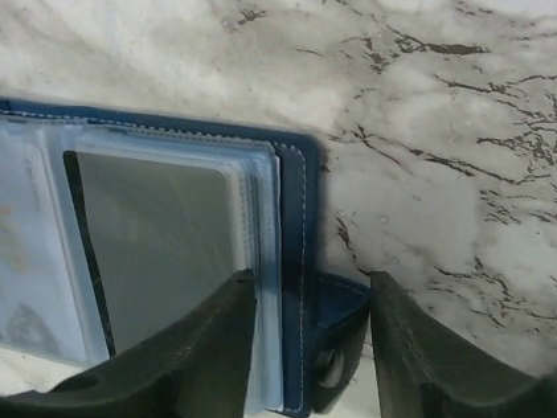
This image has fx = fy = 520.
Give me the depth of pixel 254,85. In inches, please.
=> Looks like 6 in.
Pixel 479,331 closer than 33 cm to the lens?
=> Yes.
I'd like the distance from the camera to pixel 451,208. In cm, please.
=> Looks like 13 cm.
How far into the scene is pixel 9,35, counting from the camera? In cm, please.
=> The camera is 16 cm from pixel 9,35.
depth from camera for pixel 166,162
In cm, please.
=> Close to 15 cm.
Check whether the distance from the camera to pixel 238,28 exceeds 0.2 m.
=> No.
